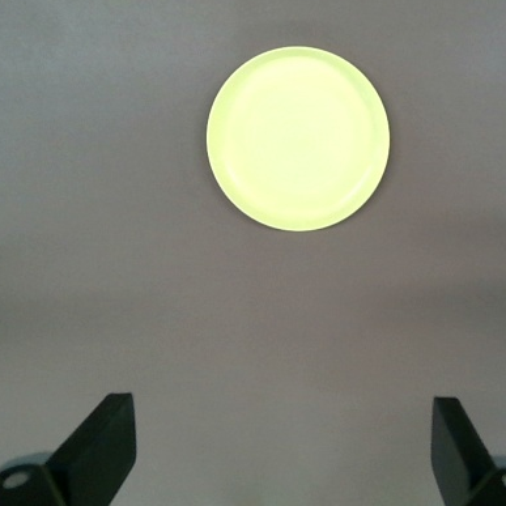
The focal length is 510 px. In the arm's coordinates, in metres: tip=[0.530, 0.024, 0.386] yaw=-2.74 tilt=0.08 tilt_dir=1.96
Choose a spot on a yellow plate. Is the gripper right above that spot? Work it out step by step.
Yellow plate: at (297, 135)
Spot straight below the gripper: (308, 209)
Error right in the picture ~ -0.010 m
Error up in the picture ~ 0.078 m
Picture right, in the arm's axes = (cos(yaw), sin(yaw)) = (cos(-2.74), sin(-2.74)) = (-0.920, -0.391)
Picture up, in the arm's axes = (-sin(yaw), cos(yaw)) = (0.391, -0.920)
Move = error right * picture right + error up * picture up = -0.010 * (-0.920, -0.391) + 0.078 * (0.391, -0.920) = (0.040, -0.068) m
Target = tip + move = (0.530, 0.024) + (0.040, -0.068) = (0.570, -0.044) m
Distance to move = sqrt(0.040**2 + (-0.068)**2) = 0.079 m
Lined up (within 0.02 m)? 0.079 >= 0.02, so no
